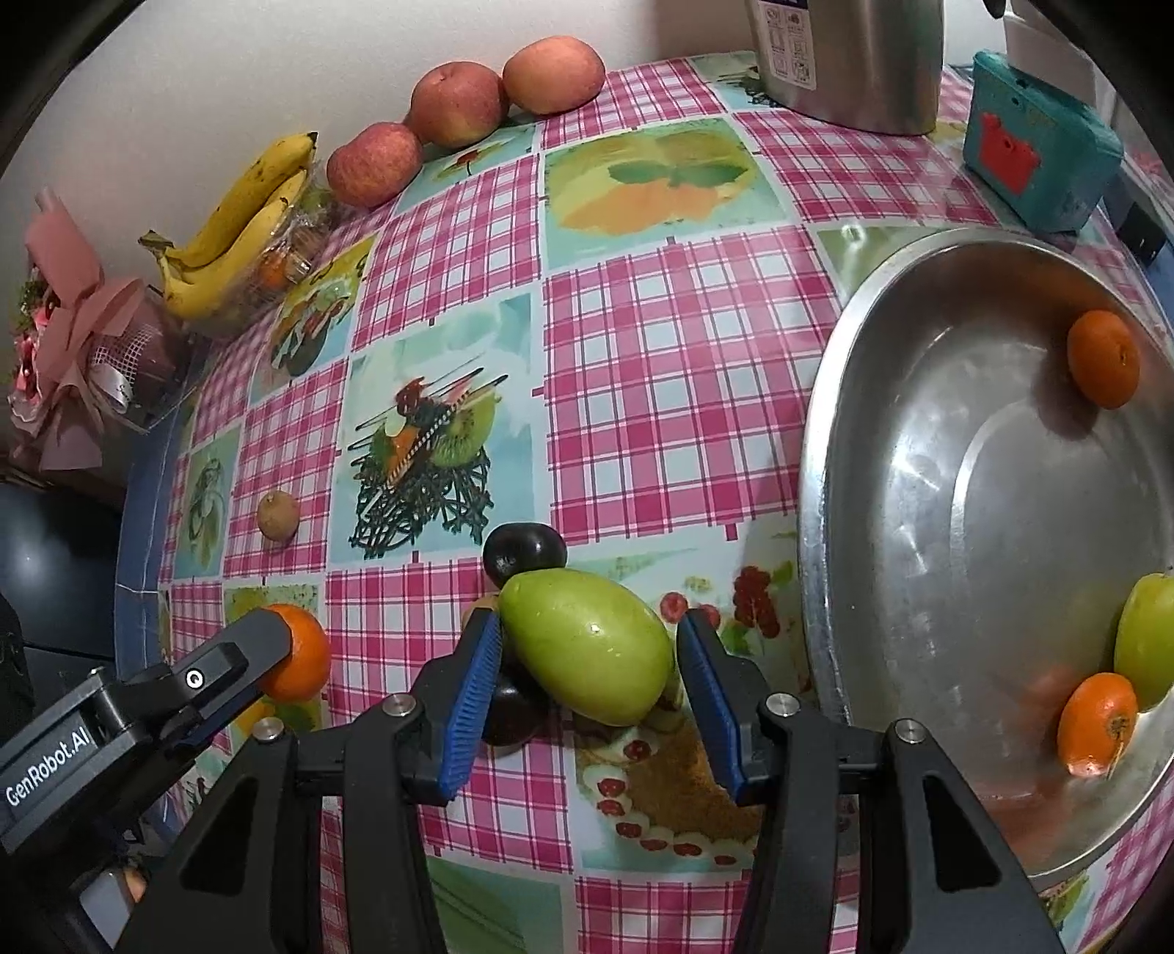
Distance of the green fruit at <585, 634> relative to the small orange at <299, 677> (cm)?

Approximately 9.8 centimeters.

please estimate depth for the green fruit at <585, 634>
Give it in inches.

Approximately 4.2 inches.

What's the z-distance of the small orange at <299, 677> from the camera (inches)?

Approximately 4.7 inches.

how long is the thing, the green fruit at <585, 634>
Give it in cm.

Approximately 5.0 centimeters.

